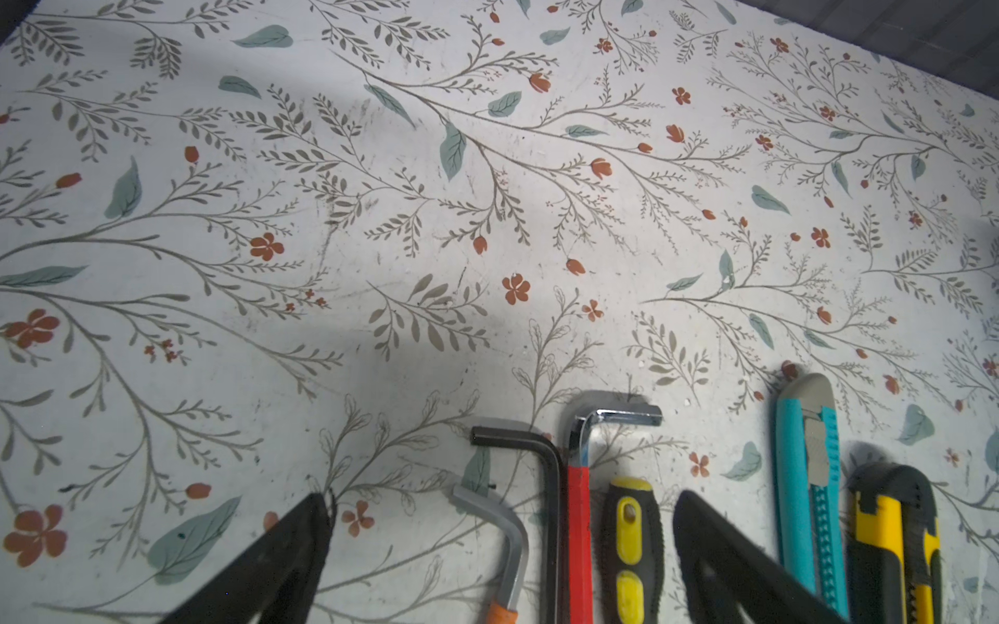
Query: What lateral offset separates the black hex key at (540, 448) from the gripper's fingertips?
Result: Right by 2.0 centimetres
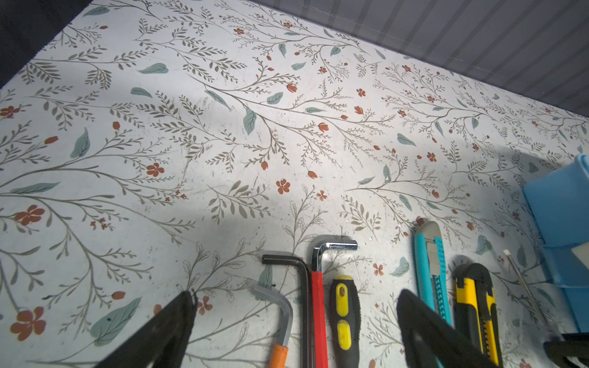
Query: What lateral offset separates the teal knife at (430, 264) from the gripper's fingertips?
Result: Right by 14.5 centimetres
